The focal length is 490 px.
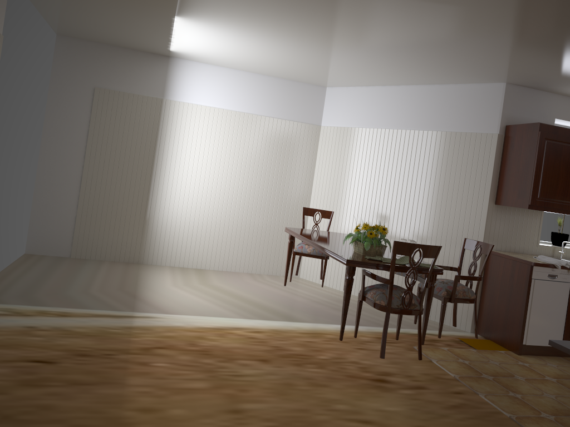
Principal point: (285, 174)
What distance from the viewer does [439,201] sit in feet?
16.7

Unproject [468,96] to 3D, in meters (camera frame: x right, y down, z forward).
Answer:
(1.87, -0.79, 5.02)

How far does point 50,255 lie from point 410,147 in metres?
4.18

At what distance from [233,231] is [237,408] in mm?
3486

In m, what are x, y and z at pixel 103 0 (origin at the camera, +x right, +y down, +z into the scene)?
(-1.47, -1.41, 3.99)

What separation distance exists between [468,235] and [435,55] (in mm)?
1825

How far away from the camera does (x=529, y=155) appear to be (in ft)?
14.6

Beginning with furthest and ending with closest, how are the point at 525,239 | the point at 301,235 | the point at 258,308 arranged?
the point at 525,239, the point at 258,308, the point at 301,235

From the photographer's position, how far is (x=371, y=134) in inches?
226

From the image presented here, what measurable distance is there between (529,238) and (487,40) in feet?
7.44

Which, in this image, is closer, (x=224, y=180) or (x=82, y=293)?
(x=82, y=293)

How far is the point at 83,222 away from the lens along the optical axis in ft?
18.3

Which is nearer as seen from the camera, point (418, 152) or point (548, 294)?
point (548, 294)

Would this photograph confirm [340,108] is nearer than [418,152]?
No

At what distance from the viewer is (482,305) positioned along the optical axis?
4.72 metres

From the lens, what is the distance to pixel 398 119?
5.54m

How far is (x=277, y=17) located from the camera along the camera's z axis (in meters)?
3.78

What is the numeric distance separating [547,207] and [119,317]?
3.75 meters

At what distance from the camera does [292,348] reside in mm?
3614

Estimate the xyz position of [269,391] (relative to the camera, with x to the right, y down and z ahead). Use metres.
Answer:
(-0.09, 1.26, 2.86)

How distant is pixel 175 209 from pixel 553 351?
4.11 meters

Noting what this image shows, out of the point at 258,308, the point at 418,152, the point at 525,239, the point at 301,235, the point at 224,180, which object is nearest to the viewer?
the point at 301,235

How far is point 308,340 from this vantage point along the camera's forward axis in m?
3.85
